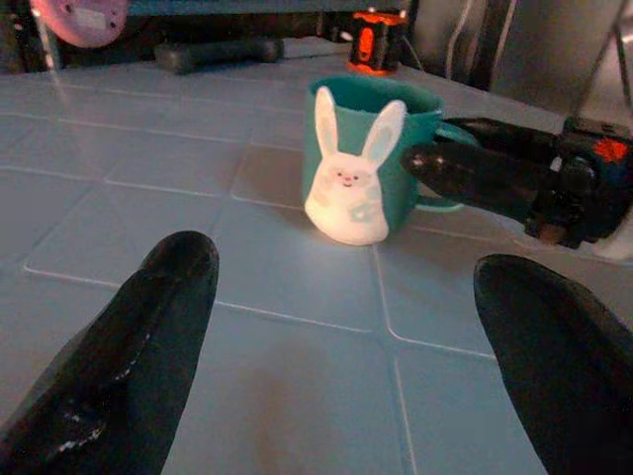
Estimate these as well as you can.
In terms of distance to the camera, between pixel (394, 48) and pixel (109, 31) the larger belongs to pixel (394, 48).
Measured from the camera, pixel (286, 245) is 10 in away.
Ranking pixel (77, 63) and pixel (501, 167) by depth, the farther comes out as pixel (77, 63).
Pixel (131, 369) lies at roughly 2 in from the camera.
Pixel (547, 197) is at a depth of 7 in.
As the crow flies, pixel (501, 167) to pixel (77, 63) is 24 in.
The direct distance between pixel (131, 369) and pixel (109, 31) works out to 24 in.
